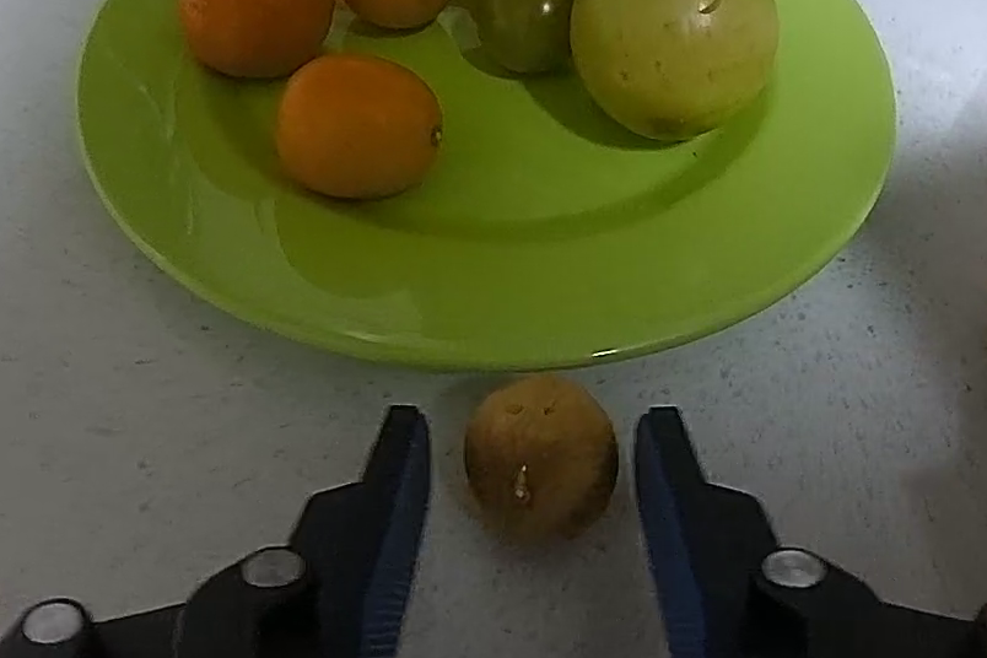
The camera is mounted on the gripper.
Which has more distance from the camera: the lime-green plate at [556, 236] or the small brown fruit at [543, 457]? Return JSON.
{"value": "lime-green plate"}
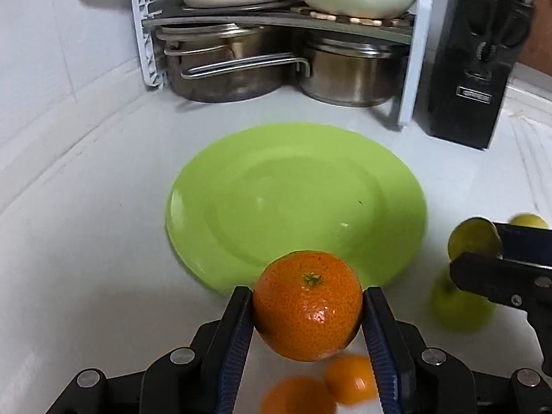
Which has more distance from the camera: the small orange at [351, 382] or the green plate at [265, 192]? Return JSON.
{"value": "green plate"}
